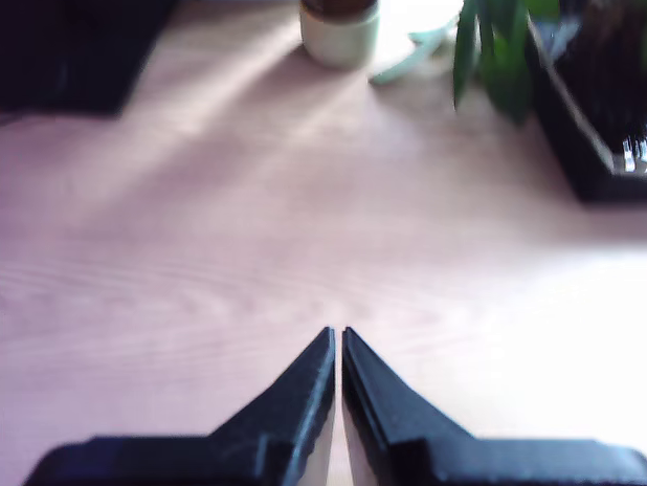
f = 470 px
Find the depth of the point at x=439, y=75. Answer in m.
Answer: 0.383 m
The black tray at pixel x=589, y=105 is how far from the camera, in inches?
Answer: 12.6 in
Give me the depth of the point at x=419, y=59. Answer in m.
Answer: 0.393 m
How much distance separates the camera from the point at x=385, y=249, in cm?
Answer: 28.7 cm
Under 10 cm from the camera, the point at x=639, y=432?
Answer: no
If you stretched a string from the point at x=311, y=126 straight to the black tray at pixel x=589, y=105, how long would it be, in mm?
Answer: 192 mm
